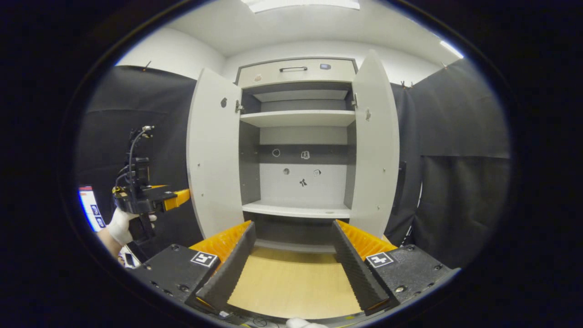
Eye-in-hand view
Give me the range from the camera to the shoe cabinet located at (298,150). [cm] Spell it out.
eighty-six centimetres
Tell me the distance from the viewpoint to the spot at pixel (310,267). [cm] Spell it out.
sixty centimetres
Which one is less deep in the scene, the spot at pixel (282,160) or the spot at pixel (220,188)?
the spot at pixel (220,188)
Give me the depth of the spot at pixel (319,159). [cm] Spell it out.
eighty-five centimetres
In three-dimensional space, how far apart are the spot at pixel (282,160) and the shoe cabinet located at (298,150)? [cm] Spell it out.
twelve centimetres
